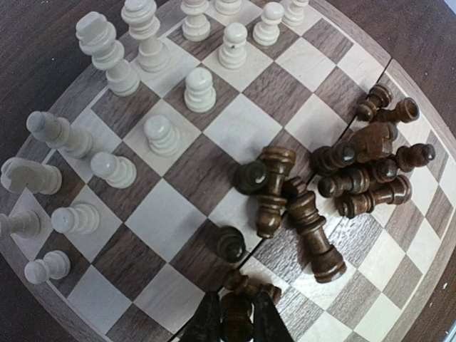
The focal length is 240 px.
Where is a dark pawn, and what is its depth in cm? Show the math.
Location: (230, 239)
Endpoints: (216, 244), (244, 244)
Apparent size = 244 - 216 = 28 px
Actual size ≈ 1.1 cm
Distance from the camera = focal length × actual size / apparent size = 240 × 1.1 / 28 = 9.4 cm
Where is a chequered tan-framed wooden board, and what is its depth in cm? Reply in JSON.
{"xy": [143, 272], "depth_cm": 10.9}
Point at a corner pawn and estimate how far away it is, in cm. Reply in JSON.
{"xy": [200, 95], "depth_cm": 10.7}
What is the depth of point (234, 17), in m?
0.13
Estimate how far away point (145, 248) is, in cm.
11.1
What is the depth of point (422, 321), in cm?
15.1
